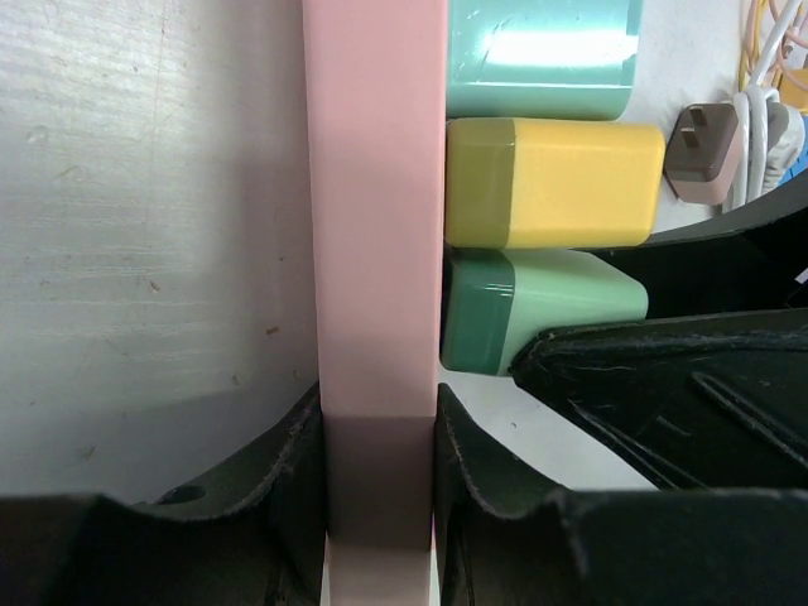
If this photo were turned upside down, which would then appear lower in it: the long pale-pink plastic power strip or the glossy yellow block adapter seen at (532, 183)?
The long pale-pink plastic power strip.
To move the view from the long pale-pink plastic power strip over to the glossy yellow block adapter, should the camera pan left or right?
Right.
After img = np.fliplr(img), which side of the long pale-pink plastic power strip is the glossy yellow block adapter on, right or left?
Left.
